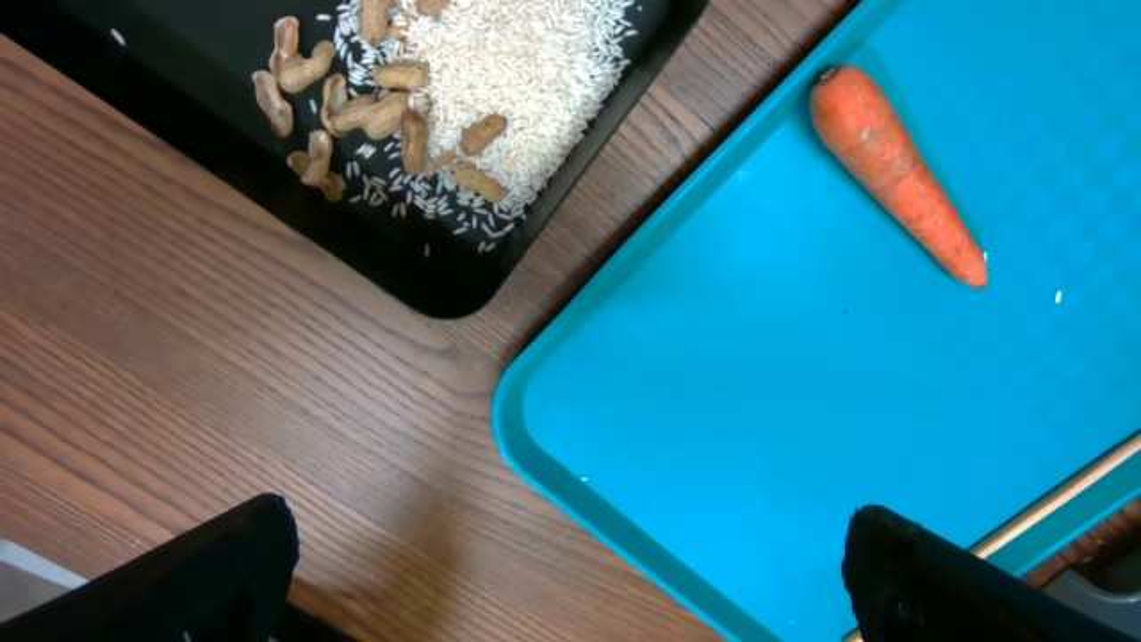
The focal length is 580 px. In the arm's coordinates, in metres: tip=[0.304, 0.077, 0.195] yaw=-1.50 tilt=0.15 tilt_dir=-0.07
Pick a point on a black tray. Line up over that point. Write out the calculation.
Black tray: at (172, 79)
Where the gripper would land: (561, 268)
Offset right in the image ≈ -0.174 m
Offset up in the image ≈ 0.086 m
Image right, in the arm's axes = (cos(yaw), sin(yaw)) = (cos(-1.50), sin(-1.50)) = (0.071, -0.997)
Image up, in the arm's axes = (-sin(yaw), cos(yaw)) = (0.997, 0.071)
Move = offset right · image right + offset up · image up = -0.174 · (0.071, -0.997) + 0.086 · (0.997, 0.071) = (0.073, 0.180) m
Target = tip + move = (0.304, 0.077) + (0.073, 0.180) = (0.377, 0.257) m
Distance to move = √(0.073² + 0.180²) = 0.194 m
Lined up before moving (within 0.02 m)? 0.194 ≥ 0.02, so no
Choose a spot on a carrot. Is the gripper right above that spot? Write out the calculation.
Carrot: at (865, 136)
Where the gripper would land: (561, 268)
Offset right in the image ≈ 0.125 m
Offset up in the image ≈ 0.065 m
Image right, in the arm's axes = (cos(yaw), sin(yaw)) = (cos(-1.50), sin(-1.50)) = (0.071, -0.997)
Image up, in the arm's axes = (-sin(yaw), cos(yaw)) = (0.997, 0.071)
Move = offset right · image right + offset up · image up = 0.125 · (0.071, -0.997) + 0.065 · (0.997, 0.071) = (0.074, -0.120) m
Target = tip + move = (0.304, 0.077) + (0.074, -0.120) = (0.378, -0.043) m
Distance to move = √(0.074² + (-0.120)²) = 0.141 m
Lined up (within 0.02 m)? 0.141 ≥ 0.02, so no
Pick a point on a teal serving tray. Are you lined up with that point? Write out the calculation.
Teal serving tray: at (771, 382)
Where the gripper would land: (561, 268)
Offset right in the image ≈ 0.110 m
Offset up in the image ≈ -0.059 m
Image right, in the arm's axes = (cos(yaw), sin(yaw)) = (cos(-1.50), sin(-1.50)) = (0.071, -0.997)
Image up, in the arm's axes = (-sin(yaw), cos(yaw)) = (0.997, 0.071)
Move = offset right · image right + offset up · image up = 0.110 · (0.071, -0.997) + (-0.059) · (0.997, 0.071) = (-0.051, -0.114) m
Target = tip + move = (0.304, 0.077) + (-0.051, -0.114) = (0.253, -0.037) m
Distance to move = √((-0.051)² + (-0.114)²) = 0.125 m
Lined up (within 0.02 m)? 0.125 ≥ 0.02, so no
